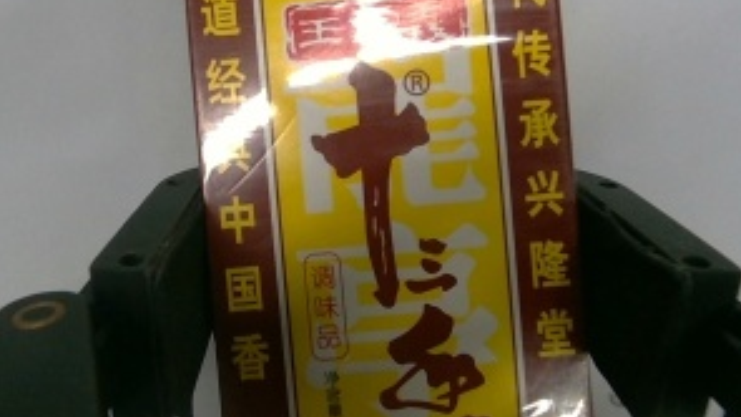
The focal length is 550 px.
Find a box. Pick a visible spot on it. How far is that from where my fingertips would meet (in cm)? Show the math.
Where the fingertips would meet: at (373, 209), depth: about 11.4 cm
Box: at (375, 41), depth: about 7.8 cm
Ahead = object depth - fingertip depth = 7.8 - 11.4 = -3.6 cm
Right of the fingertips: about -0.3 cm
Down from the fingertips: about -2.6 cm
Straight-line distance = sqrt(ahead^2 + right^2 + down^2) = sqrt((-3.6)^2 + (-0.3)^2 + (-2.6)^2) = 4.5 cm
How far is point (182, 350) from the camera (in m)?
0.069
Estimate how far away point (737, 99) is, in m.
0.105
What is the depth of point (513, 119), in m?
0.078
